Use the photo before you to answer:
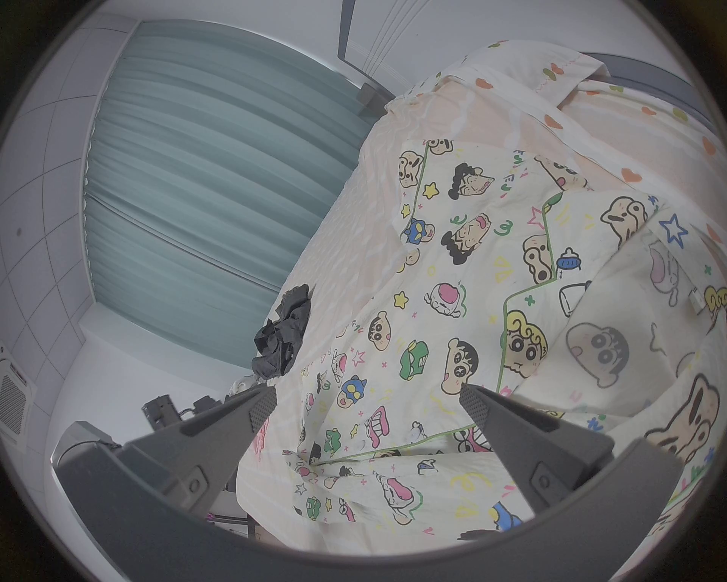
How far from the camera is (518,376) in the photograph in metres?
0.110

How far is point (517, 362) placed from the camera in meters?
0.111

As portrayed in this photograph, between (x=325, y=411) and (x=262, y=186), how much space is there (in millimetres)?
1461

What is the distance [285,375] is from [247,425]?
62.3cm

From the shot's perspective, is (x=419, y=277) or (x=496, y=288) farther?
(x=419, y=277)

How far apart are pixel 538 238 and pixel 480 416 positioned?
0.149 metres

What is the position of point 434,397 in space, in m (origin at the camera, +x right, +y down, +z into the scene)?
(0.069, 0.103, 0.171)

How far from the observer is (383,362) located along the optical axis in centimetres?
25.9

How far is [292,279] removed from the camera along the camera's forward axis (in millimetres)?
1232

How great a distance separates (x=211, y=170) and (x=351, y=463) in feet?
5.693

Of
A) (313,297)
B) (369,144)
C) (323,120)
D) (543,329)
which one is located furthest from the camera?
(323,120)

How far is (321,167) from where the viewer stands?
121.6 centimetres

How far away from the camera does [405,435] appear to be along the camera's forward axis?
17.8 centimetres

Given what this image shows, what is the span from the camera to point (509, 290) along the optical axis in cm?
14.3

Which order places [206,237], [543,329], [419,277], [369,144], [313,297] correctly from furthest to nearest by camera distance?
[206,237] → [313,297] → [369,144] → [419,277] → [543,329]

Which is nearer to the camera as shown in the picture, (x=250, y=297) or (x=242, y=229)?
(x=242, y=229)

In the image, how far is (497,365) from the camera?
132 mm

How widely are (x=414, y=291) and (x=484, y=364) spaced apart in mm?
128

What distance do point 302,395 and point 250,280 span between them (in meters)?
1.528

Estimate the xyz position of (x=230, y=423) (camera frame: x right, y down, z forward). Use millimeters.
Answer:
(-47, 46, 52)

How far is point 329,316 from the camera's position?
47.7 cm

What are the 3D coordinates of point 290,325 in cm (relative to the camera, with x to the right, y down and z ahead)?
(-23.2, 11.0, 60.0)

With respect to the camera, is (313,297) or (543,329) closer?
(543,329)
